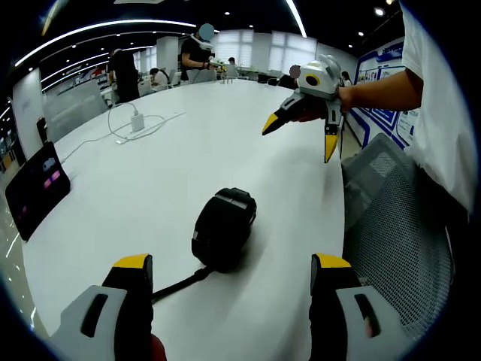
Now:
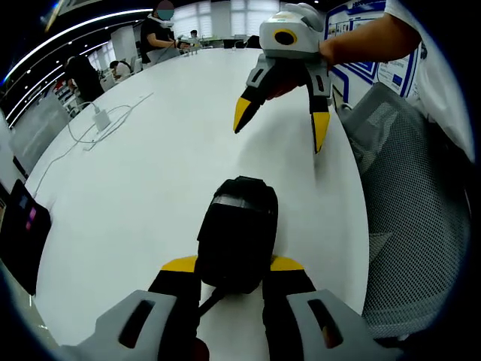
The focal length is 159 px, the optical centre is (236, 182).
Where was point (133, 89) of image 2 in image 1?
[169, 102]
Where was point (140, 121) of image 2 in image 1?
[171, 134]
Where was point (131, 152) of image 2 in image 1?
[160, 157]
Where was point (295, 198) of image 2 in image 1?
[282, 222]
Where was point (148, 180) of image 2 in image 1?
[169, 182]
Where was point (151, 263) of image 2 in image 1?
[154, 242]
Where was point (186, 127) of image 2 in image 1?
[208, 150]
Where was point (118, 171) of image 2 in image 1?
[145, 169]
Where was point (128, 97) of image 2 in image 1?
[163, 109]
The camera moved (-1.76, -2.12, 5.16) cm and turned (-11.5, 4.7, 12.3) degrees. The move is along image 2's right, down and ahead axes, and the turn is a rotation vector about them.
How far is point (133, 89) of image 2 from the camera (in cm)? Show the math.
In image 1: (169, 102)
Lens distortion: too large to triangulate
Estimated depth ~ 52.1 cm
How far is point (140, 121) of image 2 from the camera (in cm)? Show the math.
In image 1: (171, 134)
Lens distortion: too large to triangulate
Estimated depth ~ 31.6 cm
